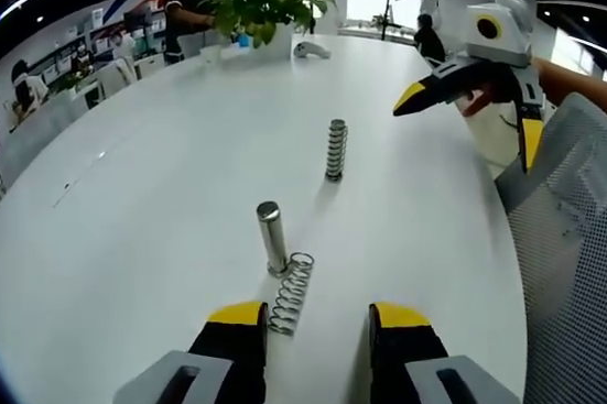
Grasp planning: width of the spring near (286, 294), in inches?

0.7 inches or so.

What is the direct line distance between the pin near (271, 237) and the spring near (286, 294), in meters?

About 0.045 meters apart.

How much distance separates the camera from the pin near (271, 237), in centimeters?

Close to 11.6 centimeters.

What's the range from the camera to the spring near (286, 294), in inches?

I'd say 5.3 inches.

